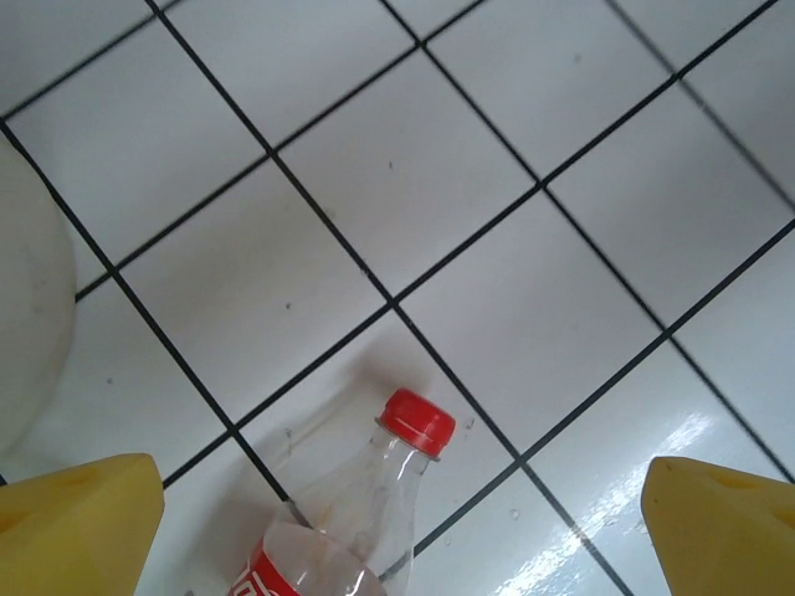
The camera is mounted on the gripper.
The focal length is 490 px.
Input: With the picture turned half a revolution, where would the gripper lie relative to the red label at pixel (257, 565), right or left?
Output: Left.
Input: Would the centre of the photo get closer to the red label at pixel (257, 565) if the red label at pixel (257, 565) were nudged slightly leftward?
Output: No.
